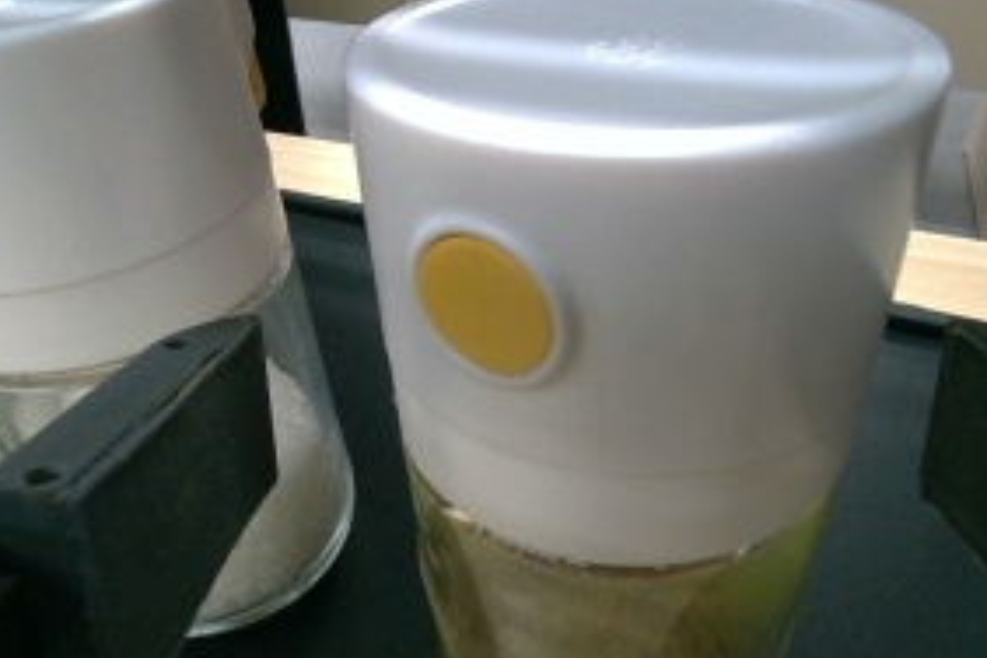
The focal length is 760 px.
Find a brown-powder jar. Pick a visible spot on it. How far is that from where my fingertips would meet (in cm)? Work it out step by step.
Where the fingertips would meet: pixel (587, 342), depth ~ 11.2 cm
Brown-powder jar: pixel (645, 229), depth ~ 5.9 cm
Forward = object depth - fingertip depth = 5.9 - 11.2 = -5.3 cm
Right of the fingertips ~ 0.0 cm
Down from the fingertips ~ -1.2 cm
Straight-line distance = sqrt(forward**2 + right**2 + down**2) = sqrt((-5.3)**2 + 0.0**2 + (-1.2)**2) = 5.4 cm
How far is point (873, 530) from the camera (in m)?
0.184
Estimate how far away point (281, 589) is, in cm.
15.9
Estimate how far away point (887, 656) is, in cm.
15.8
